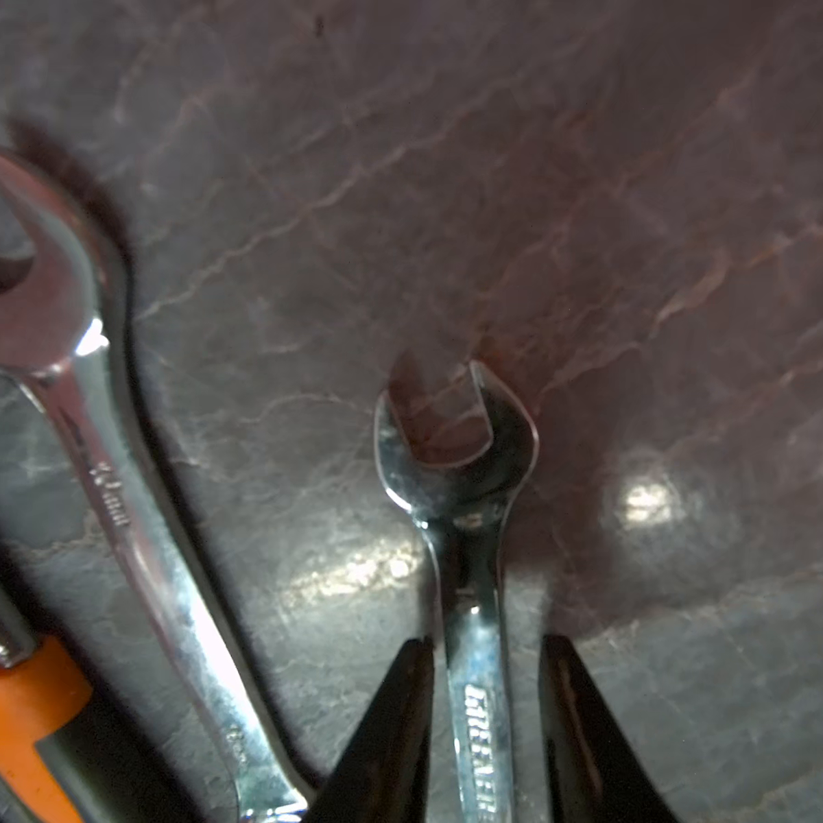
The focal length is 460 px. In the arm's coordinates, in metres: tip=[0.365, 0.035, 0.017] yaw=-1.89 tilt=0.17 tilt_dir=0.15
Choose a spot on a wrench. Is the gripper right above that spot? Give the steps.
Wrench: pixel (475, 543)
Going straight down, the gripper lands at: (483, 652)
Error right in the picture ≈ -0.002 m
Error up in the picture ≈ 0.025 m
Picture right, in the arm's axes = (cos(yaw), sin(yaw)) = (cos(-1.89), sin(-1.89)) = (-0.314, -0.949)
Picture up, in the arm's axes = (-sin(yaw), cos(yaw)) = (0.949, -0.314)
Move = error right × picture right + error up × picture up = -0.002 × (-0.314, -0.949) + 0.025 × (0.949, -0.314) = (0.024, -0.006) m
Goal = tip + move = (0.365, 0.035) + (0.024, -0.006) = (0.389, 0.029) m
Distance to move = √(0.024² + (-0.006)²) = 0.025 m
Lined up (within 0.02 m)? 0.025 ≥ 0.02, so no
